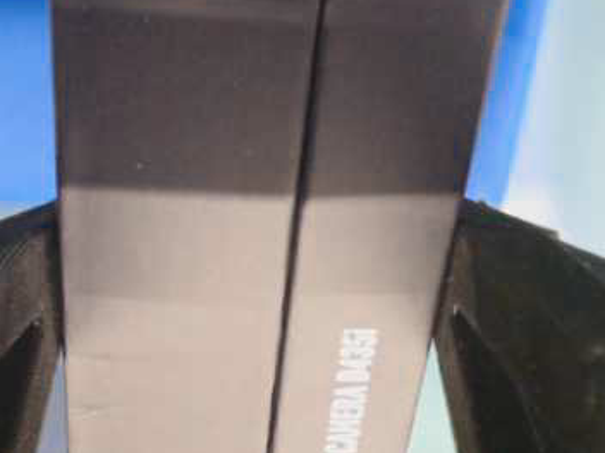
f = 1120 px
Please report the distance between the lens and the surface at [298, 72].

~124 millimetres

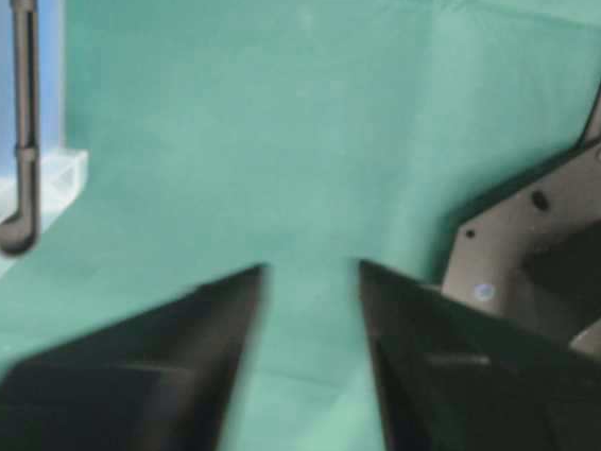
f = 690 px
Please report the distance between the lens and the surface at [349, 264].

~411 millimetres

